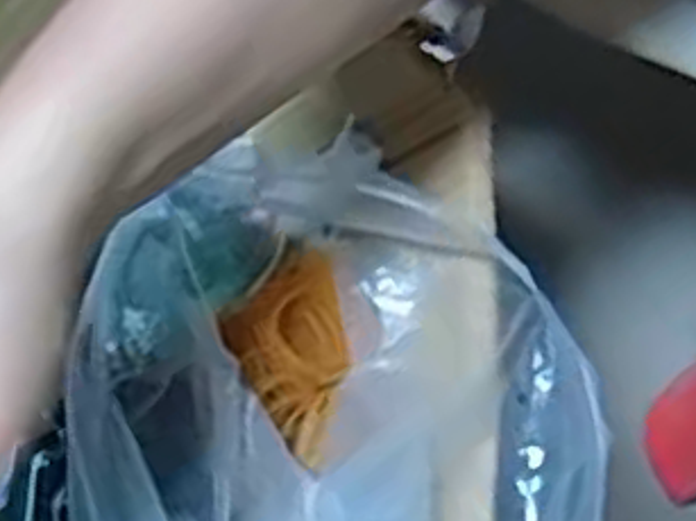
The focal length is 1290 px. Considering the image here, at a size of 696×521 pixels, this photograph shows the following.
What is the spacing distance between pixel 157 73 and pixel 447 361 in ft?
0.60

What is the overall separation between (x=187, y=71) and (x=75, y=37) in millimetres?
30

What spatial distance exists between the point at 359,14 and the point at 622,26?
226 millimetres

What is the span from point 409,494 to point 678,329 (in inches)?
18.05

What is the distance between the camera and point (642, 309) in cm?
84.9

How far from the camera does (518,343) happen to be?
1.497 feet

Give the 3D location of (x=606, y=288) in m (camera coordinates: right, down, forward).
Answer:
(0.170, 0.019, 0.852)

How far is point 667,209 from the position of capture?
86.1cm

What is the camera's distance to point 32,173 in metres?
0.32

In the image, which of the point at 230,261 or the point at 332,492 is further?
the point at 230,261

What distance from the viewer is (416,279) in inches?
19.16

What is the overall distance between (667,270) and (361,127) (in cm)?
38.6

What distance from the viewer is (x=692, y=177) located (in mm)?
866

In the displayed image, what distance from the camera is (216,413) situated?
45.5 centimetres

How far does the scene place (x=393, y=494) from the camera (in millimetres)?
424

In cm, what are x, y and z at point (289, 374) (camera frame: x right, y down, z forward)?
(-2.2, 4.3, 48.4)

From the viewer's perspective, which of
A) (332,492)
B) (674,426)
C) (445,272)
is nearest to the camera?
(332,492)

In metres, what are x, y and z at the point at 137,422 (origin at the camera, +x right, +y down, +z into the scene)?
(-0.074, 0.057, 0.448)

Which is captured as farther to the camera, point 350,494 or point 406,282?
point 406,282

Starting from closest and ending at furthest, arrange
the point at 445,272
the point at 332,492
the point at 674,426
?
1. the point at 332,492
2. the point at 445,272
3. the point at 674,426

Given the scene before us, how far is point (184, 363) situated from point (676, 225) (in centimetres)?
48.6

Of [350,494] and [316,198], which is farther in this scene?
[316,198]

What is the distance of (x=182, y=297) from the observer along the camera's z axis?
507 mm
